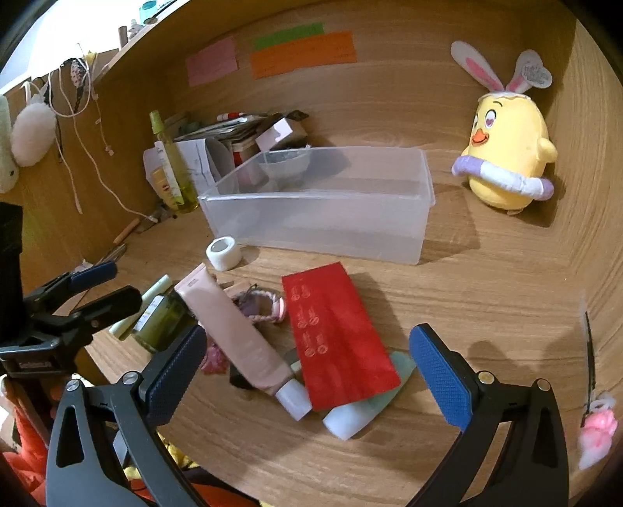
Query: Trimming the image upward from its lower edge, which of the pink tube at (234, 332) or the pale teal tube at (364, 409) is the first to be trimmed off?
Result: the pale teal tube
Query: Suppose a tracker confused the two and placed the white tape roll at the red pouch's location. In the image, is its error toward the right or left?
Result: right
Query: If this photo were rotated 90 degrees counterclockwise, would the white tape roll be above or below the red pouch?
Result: below
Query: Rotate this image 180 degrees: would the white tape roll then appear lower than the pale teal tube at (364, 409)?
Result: yes
